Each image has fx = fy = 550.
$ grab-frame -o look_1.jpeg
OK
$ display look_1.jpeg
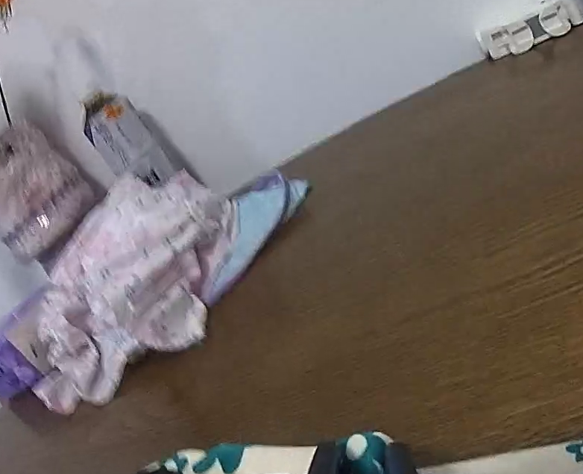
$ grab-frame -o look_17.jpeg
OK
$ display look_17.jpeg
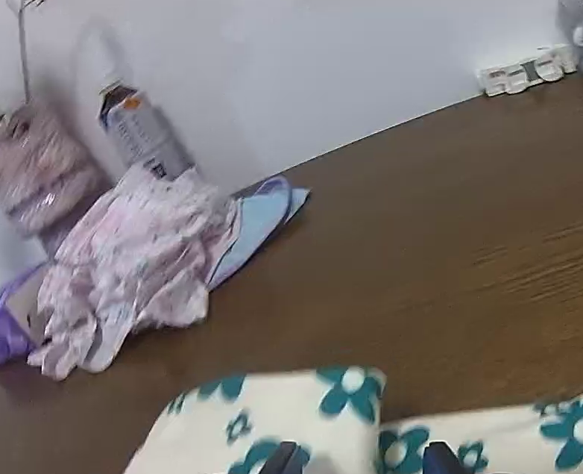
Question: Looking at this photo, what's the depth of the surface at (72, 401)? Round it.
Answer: About 43 cm.

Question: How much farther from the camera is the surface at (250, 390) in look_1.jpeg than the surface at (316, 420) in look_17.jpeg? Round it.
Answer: 11 cm.

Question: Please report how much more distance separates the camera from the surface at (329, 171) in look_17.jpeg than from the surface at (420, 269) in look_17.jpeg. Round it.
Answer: About 26 cm.

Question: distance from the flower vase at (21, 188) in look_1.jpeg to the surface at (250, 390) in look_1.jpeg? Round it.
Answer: About 46 cm.

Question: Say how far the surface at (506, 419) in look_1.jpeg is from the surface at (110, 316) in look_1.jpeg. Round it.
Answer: About 31 cm.

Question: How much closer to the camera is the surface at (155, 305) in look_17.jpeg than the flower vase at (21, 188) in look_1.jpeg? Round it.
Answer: 19 cm.

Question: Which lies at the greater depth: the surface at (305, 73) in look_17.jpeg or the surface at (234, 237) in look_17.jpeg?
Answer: The surface at (305, 73) in look_17.jpeg.

